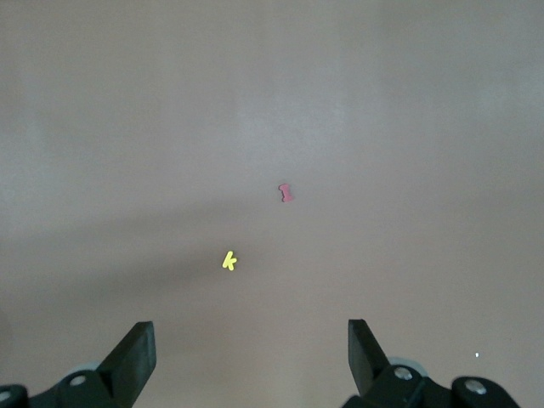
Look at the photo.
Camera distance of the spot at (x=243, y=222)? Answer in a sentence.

In camera coordinates, the spot at (x=243, y=222) has a depth of 61.3 cm.

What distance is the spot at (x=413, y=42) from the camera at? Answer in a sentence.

Looking through the camera, the spot at (x=413, y=42) is about 59.8 cm away.

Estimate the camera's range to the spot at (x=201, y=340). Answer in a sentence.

The camera sees the spot at (x=201, y=340) at a depth of 63.5 cm.

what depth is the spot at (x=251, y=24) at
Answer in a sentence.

Seen from the camera, the spot at (x=251, y=24) lies at a depth of 56.7 cm.

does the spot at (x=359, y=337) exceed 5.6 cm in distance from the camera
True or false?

True

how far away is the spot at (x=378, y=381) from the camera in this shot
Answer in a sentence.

By my estimate, the spot at (x=378, y=381) is 10.4 cm from the camera.

